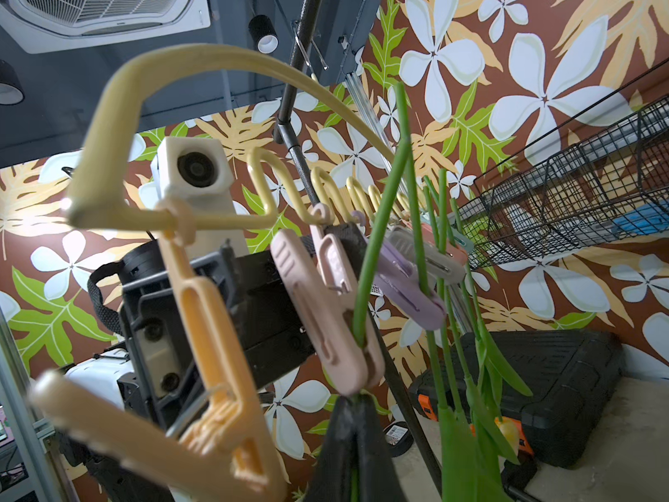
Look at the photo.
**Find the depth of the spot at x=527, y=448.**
43.2 cm

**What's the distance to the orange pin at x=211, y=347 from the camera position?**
8.4 cm

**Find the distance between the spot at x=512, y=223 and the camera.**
60.9 cm

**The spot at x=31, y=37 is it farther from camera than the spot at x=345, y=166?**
yes

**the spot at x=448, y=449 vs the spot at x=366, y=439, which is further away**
the spot at x=448, y=449

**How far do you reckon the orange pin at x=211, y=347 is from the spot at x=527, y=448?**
56.0 cm

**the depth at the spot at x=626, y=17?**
34.6 cm

